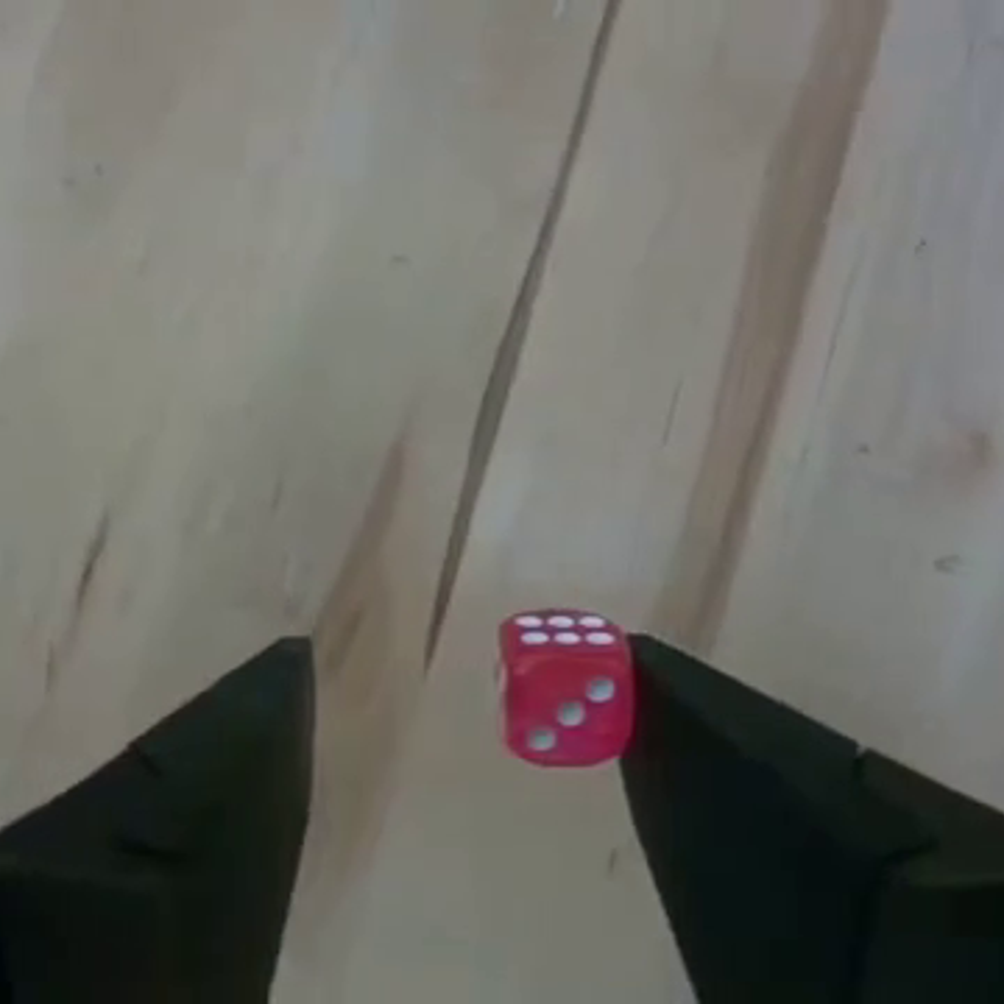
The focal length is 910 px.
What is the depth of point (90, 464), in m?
0.143
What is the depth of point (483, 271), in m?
0.146
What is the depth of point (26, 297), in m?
0.143
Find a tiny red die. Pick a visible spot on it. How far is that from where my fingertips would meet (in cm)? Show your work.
Where the fingertips would meet: at (470, 668), depth ≈ 11.0 cm
Tiny red die: at (567, 656), depth ≈ 9.8 cm
Forward = object depth - fingertip depth = 9.8 - 11.0 = -1.2 cm
Right of the fingertips ≈ 0.9 cm
Down from the fingertips ≈ -0.3 cm
Distance = √(forward² + right² + down²) = √((-1.2)² + 0.9² + (-0.3)²) = 1.5 cm
